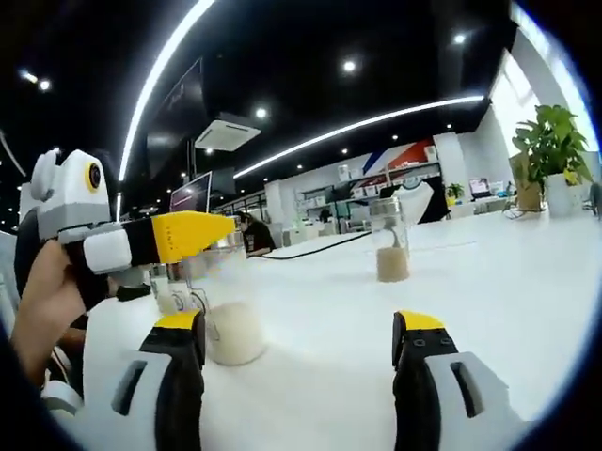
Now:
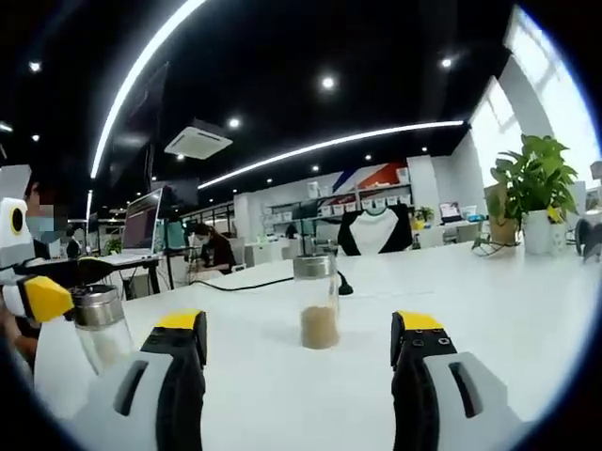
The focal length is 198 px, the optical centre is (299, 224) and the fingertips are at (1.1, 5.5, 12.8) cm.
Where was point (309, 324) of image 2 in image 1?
[385, 261]
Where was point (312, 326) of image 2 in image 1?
[388, 262]
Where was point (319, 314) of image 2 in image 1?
[393, 252]
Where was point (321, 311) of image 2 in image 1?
[394, 250]
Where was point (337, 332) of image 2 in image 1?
[407, 270]
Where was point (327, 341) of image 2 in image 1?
[401, 275]
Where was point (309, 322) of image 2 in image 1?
[385, 259]
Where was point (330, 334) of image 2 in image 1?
[403, 269]
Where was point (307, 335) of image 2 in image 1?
[383, 271]
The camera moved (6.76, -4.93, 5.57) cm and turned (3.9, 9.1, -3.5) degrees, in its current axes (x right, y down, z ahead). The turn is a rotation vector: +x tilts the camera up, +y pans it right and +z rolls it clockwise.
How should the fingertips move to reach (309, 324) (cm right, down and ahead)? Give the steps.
Match in image 1: (385, 261)
Lens distortion: too large to triangulate
Depth by eye ~ 22.8 cm
Right of the camera ~ 1.4 cm
Down from the camera ~ 12.7 cm
Offset = (right, down, depth) - fingertips = (1.4, 12.7, 22.8) - (1.1, 5.5, 12.8) = (0.3, 7.2, 10.0) cm
Is that point where the fingertips would close? no
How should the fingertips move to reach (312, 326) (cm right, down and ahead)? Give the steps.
Match in image 1: (388, 262)
Lens distortion: too large to triangulate
Depth by eye ~ 22.6 cm
Right of the camera ~ 1.7 cm
Down from the camera ~ 12.8 cm
Offset = (right, down, depth) - fingertips = (1.7, 12.8, 22.6) - (1.1, 5.5, 12.8) = (0.6, 7.3, 9.8) cm
Is that point where the fingertips would close? no
